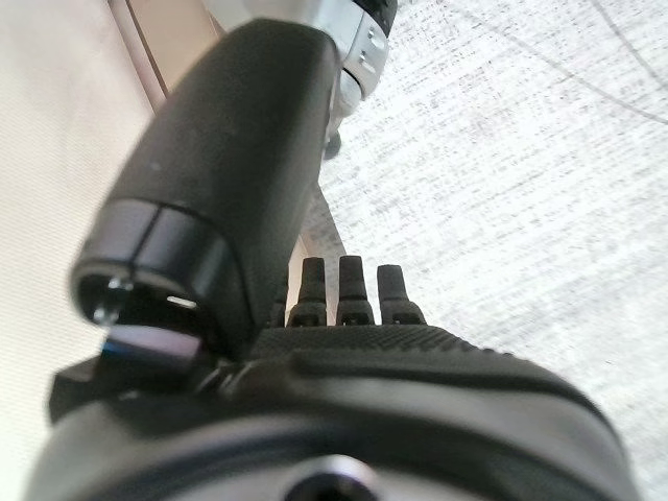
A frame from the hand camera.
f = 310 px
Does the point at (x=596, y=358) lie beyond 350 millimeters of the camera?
yes

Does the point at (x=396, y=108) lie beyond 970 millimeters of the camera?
no

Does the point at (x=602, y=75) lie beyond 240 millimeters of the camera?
yes

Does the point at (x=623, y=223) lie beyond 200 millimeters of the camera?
yes

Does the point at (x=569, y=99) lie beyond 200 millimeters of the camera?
yes

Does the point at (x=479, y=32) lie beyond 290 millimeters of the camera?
yes

